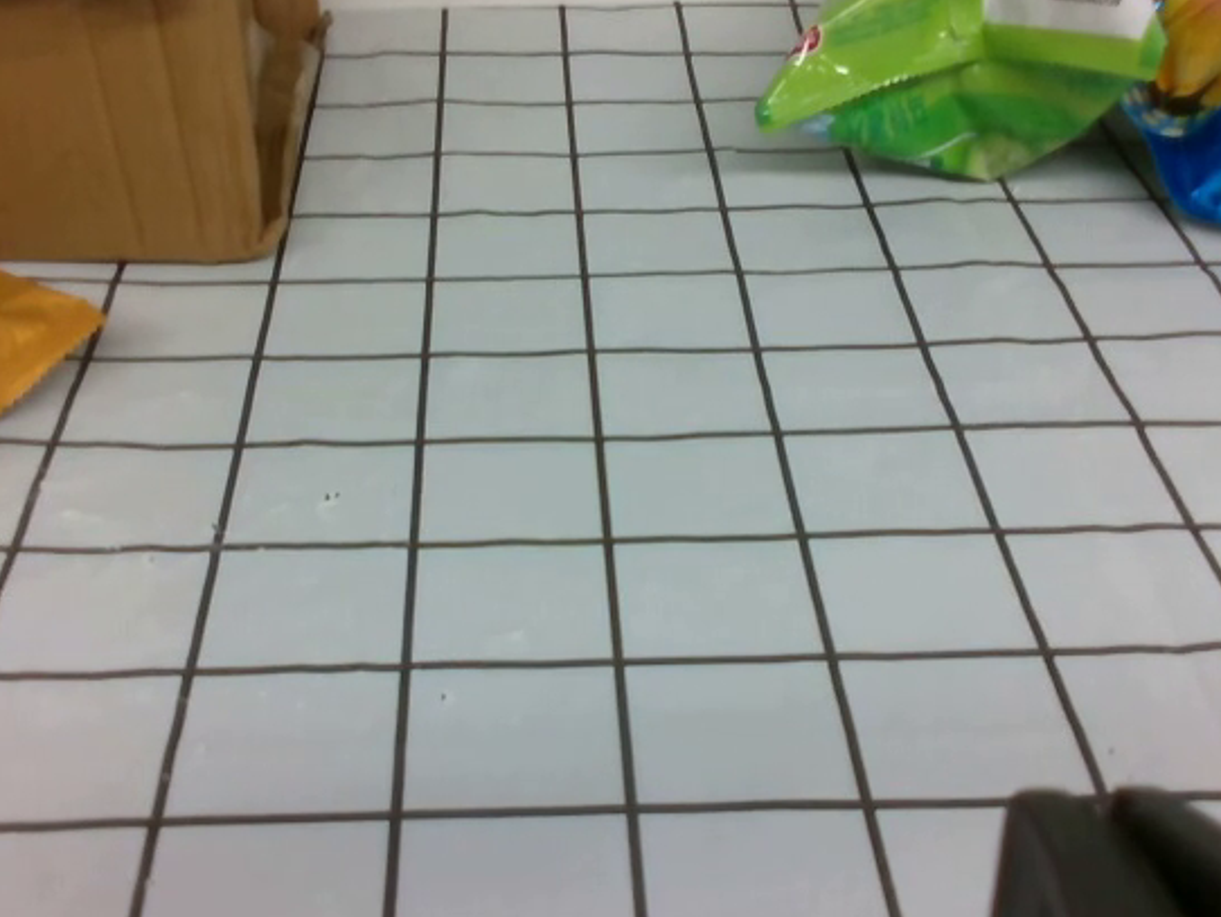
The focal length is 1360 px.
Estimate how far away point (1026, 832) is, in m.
0.110
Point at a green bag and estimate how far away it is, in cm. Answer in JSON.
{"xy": [954, 64], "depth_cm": 45.6}
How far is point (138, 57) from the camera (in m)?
0.374
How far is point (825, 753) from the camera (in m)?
0.305
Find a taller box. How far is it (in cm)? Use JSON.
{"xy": [43, 104], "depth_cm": 38.3}
